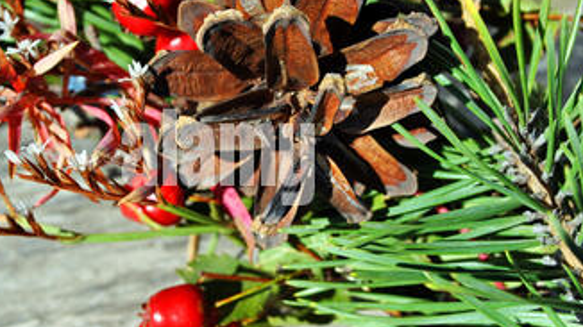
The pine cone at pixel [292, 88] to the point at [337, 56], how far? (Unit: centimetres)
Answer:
0.9 centimetres
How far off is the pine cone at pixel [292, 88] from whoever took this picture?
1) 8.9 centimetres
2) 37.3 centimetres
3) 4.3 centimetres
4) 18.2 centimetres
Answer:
4)
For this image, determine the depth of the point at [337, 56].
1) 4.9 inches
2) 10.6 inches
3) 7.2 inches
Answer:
3)
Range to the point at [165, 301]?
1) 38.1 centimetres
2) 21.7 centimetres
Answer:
2)
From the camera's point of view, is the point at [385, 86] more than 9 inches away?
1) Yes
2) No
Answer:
2)
